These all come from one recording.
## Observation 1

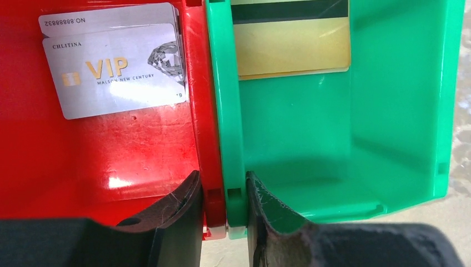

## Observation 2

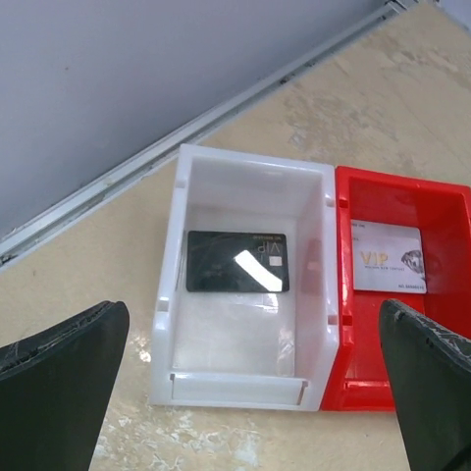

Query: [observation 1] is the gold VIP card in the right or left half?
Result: Left.
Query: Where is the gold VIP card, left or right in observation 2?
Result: Right.
